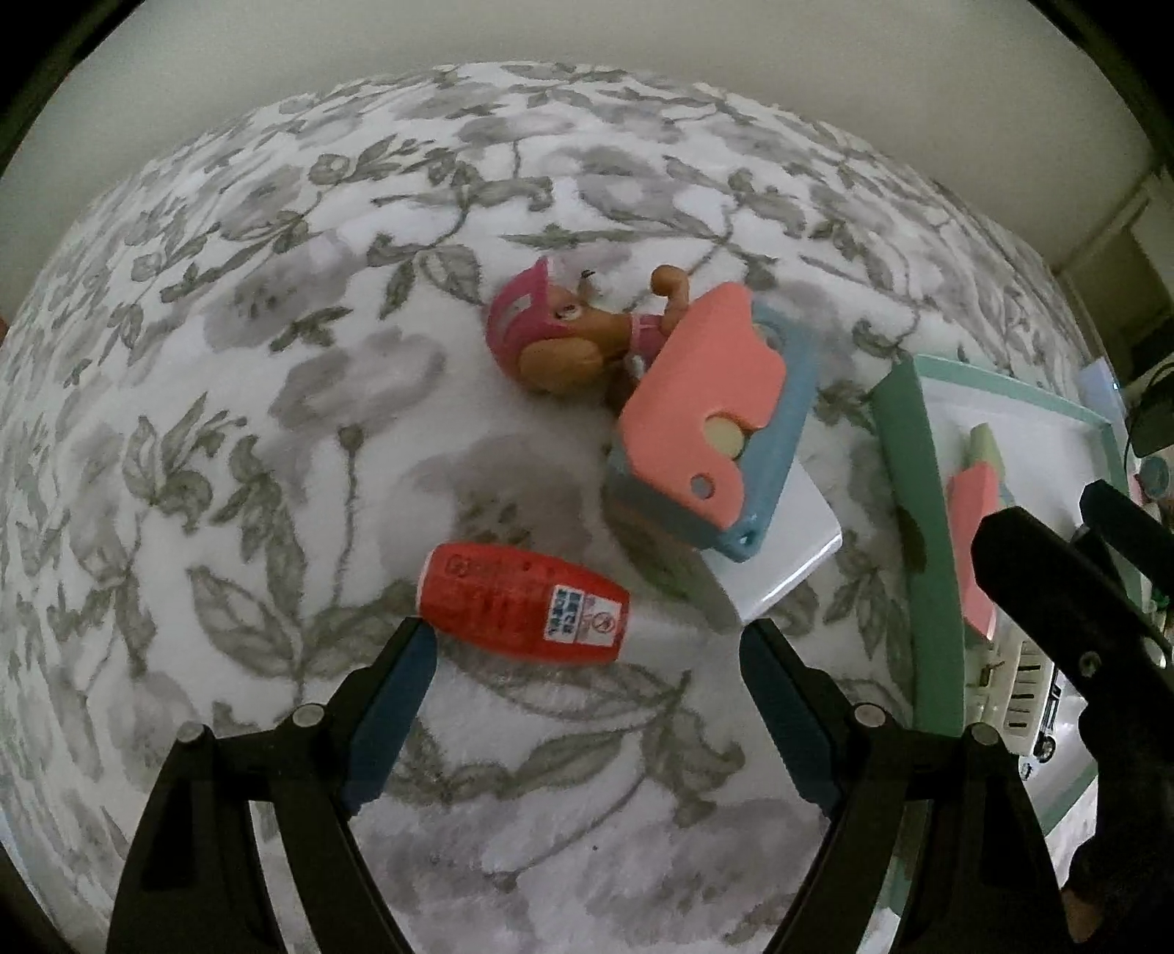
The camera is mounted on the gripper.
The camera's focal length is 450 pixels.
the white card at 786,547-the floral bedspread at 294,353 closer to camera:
The white card.
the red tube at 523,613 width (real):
28 millimeters.
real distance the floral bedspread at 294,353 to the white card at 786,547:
180 millimeters.
